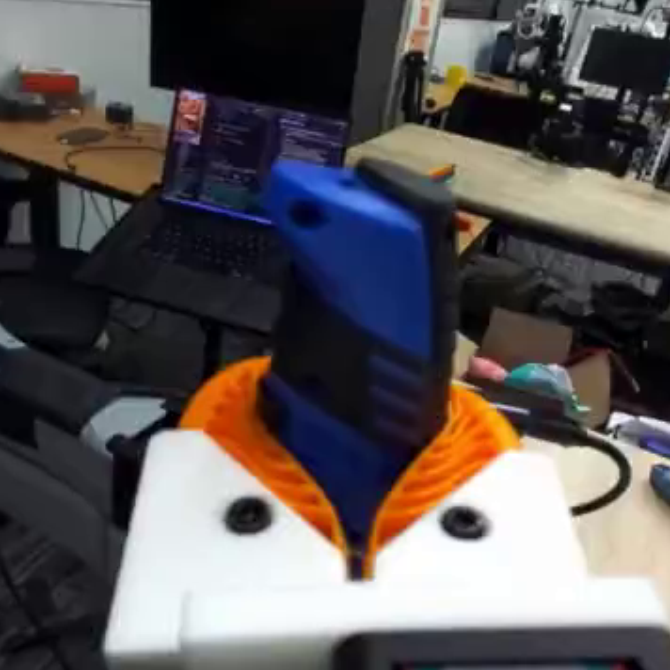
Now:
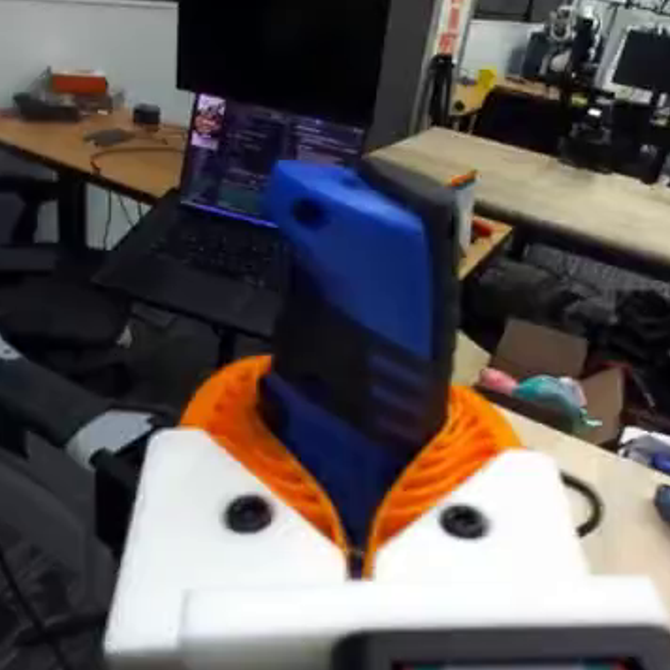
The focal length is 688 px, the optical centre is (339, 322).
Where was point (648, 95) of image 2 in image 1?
[614, 91]
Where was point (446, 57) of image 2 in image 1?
[418, 54]
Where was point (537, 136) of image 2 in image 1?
[507, 132]
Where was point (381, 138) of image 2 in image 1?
[361, 133]
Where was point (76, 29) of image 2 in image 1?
[45, 26]
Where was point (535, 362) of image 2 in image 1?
[523, 350]
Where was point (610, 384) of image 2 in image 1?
[597, 370]
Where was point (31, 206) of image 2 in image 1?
[2, 206]
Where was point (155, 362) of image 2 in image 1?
[134, 364]
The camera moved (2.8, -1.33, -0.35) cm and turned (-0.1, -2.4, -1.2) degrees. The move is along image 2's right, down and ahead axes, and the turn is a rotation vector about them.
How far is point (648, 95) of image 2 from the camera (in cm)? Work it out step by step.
Same point in image 1: (614, 91)
Lens distortion: small
Without the rotation = (614, 91) rotated by (0.1, 2.4, 1.2) degrees = (653, 92)
Parallax in x = 653 - 648 = 5 px, too small to triangulate
Depth ≈ 404.0 cm
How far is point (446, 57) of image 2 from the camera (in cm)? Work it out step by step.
Same point in image 1: (418, 54)
Lens distortion: small
Without the rotation = (418, 54) rotated by (0.1, 2.4, 1.2) degrees = (453, 53)
Parallax in x = 453 - 446 = 7 px, too small to triangulate
Depth ≈ 285.8 cm
